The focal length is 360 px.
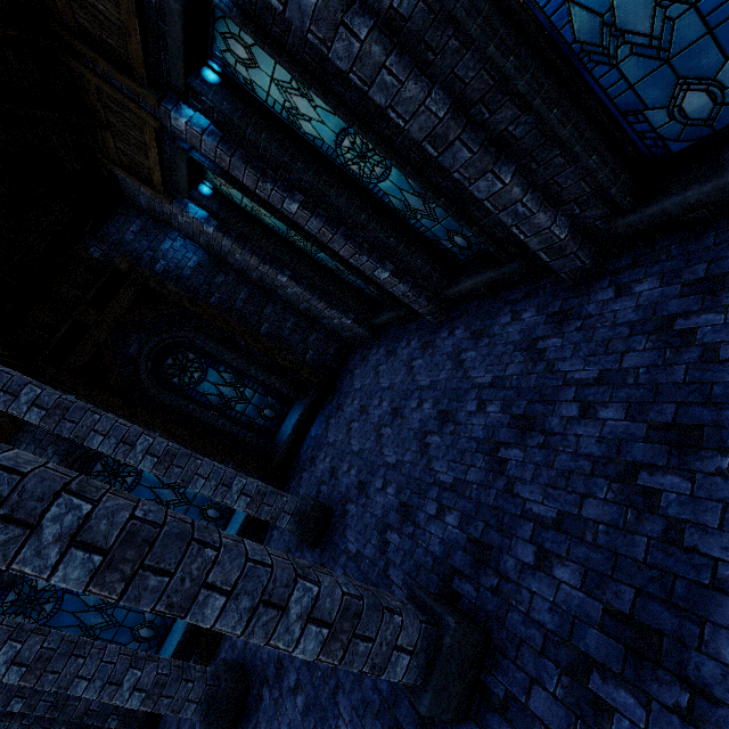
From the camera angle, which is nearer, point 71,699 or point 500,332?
point 500,332

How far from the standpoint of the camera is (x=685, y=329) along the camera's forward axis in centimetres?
328

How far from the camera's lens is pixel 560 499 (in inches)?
134

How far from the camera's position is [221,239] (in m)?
8.56

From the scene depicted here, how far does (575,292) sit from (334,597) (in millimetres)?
4407

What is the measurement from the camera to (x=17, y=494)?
2055 millimetres

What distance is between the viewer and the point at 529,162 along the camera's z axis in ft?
12.8

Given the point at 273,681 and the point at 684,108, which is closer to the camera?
the point at 684,108

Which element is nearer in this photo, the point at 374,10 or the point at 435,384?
the point at 374,10

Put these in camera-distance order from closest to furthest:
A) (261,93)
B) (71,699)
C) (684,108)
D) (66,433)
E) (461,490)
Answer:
(684,108), (461,490), (261,93), (66,433), (71,699)

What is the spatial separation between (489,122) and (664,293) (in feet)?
8.08

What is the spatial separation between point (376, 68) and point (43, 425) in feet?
20.5

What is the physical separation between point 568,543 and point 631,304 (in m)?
2.55

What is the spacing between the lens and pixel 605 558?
2871mm

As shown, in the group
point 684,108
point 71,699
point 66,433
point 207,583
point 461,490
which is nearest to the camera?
point 207,583

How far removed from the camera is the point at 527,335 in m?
4.98

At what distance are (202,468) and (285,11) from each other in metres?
6.00

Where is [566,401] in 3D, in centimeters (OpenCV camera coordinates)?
(218, 40, 392)

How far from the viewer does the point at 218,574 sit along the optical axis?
2.46 m

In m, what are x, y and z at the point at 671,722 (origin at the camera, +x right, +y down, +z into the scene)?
(1.82, 2.12, 2.16)

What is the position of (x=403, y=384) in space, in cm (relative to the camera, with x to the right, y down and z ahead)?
(78, 40, 727)

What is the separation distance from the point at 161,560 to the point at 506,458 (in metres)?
3.48

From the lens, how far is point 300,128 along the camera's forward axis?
5199 mm
